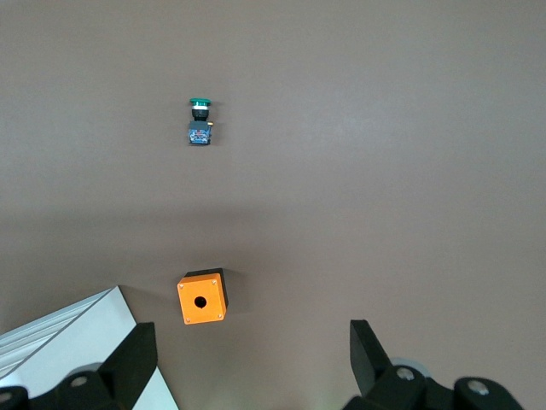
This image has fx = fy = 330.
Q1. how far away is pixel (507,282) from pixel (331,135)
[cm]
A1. About 44.6 centimeters

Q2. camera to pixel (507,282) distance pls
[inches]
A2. About 25.0 inches

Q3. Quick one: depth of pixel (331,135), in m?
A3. About 0.601 meters

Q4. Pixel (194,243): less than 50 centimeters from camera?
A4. No

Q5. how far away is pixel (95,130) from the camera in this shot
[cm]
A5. About 60.6 centimeters

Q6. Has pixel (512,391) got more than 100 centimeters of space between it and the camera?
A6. No

